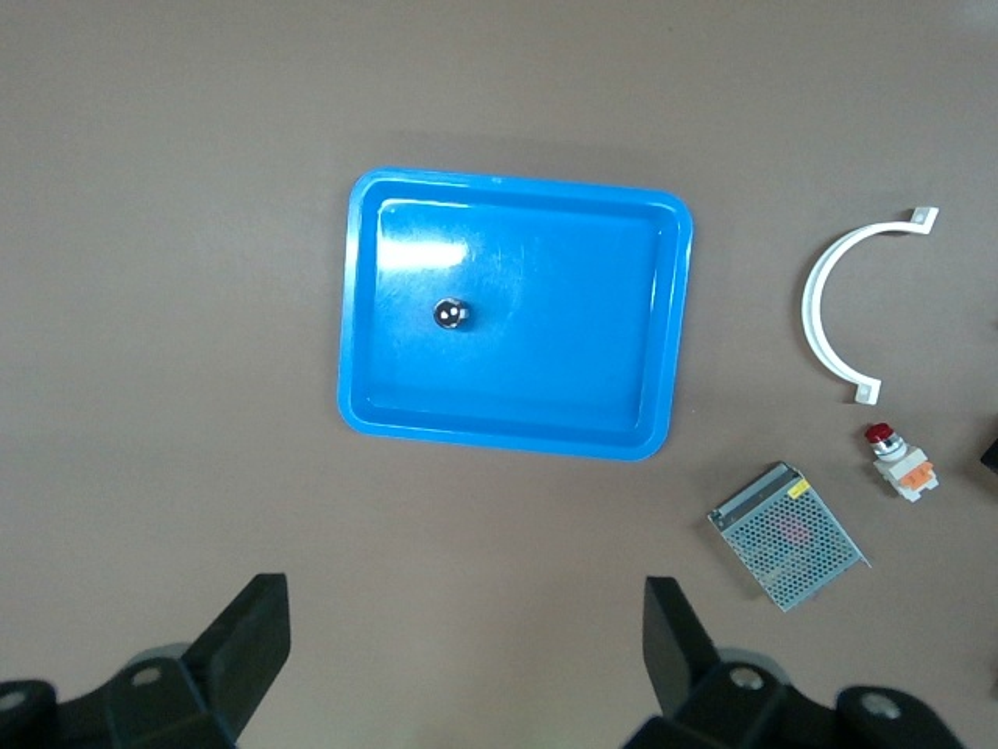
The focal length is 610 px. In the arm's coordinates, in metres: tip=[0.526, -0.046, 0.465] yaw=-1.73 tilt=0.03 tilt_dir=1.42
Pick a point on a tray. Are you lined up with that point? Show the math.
Tray: at (515, 439)
Where the gripper would land: (509, 401)
Offset right in the image ~ 0.006 m
Offset up in the image ~ -0.036 m
Image right, in the arm's axes = (cos(yaw), sin(yaw)) = (cos(-1.73), sin(-1.73)) = (-0.159, -0.987)
Image up, in the arm's axes = (-sin(yaw), cos(yaw)) = (0.987, -0.159)
Move = offset right * image right + offset up * image up = 0.006 * (-0.159, -0.987) + (-0.036) * (0.987, -0.159) = (-0.036, 0.000) m
New position = tip + move = (0.526, -0.046) + (-0.036, 0.000) = (0.490, -0.046) m
Length of the move = sqrt((-0.036)**2 + 0.000**2) = 0.036 m
Lined up (within 0.02 m)? 0.036 >= 0.02, so no
